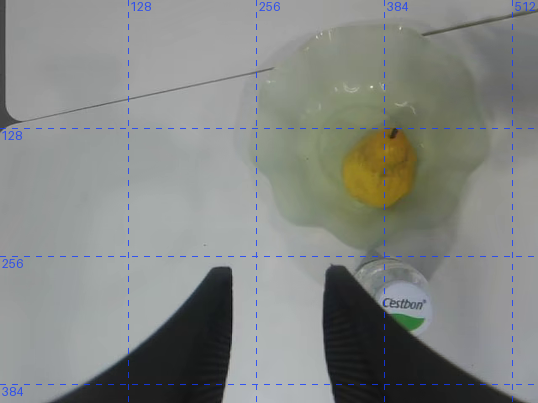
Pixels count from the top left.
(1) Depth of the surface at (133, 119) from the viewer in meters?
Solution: 0.500 m
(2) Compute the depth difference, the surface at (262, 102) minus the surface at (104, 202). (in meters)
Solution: -0.071 m
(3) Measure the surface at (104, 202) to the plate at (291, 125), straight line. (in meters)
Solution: 0.236 m
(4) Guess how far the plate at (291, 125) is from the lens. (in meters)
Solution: 0.442 m
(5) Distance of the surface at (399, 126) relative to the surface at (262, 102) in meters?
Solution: 0.147 m
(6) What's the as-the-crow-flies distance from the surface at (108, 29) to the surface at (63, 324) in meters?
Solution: 0.361 m
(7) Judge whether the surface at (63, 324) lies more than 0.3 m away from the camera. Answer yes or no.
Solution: yes
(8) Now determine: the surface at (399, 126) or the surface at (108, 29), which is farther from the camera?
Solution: the surface at (108, 29)
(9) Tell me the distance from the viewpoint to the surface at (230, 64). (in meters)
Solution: 0.490 m
